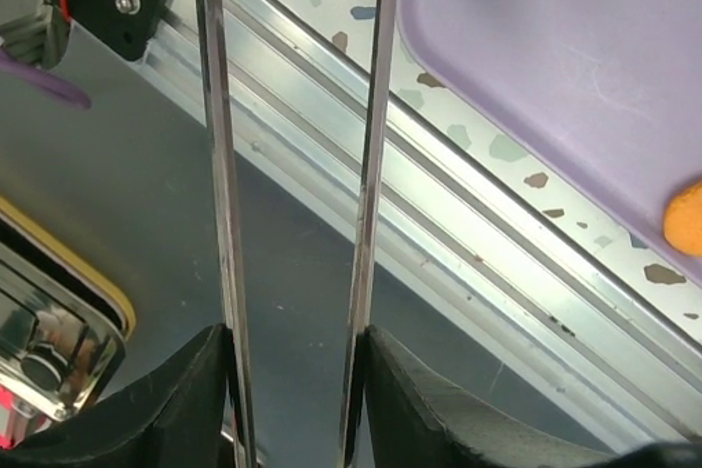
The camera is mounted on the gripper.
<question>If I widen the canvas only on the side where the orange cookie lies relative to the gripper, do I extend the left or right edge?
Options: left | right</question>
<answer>right</answer>
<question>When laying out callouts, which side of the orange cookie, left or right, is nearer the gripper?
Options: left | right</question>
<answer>left</answer>
